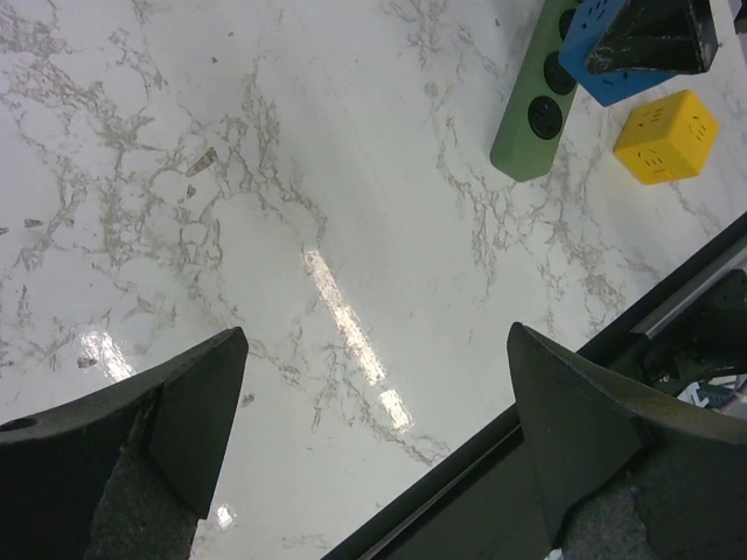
If the long green power strip were mistakenly moved to exactly where the yellow block near (665, 142) is, would it shift to the left or right?

right

Which side of the long green power strip, right or left in the camera view, faces away from the yellow block near (665, 142)?

left

Which way, left or right, is the wrong direction to pan the camera to centre the blue cube near (608, 86)?

left

Does the blue cube near (608, 86) come after or before the image centre in a right-to-left scan?

before

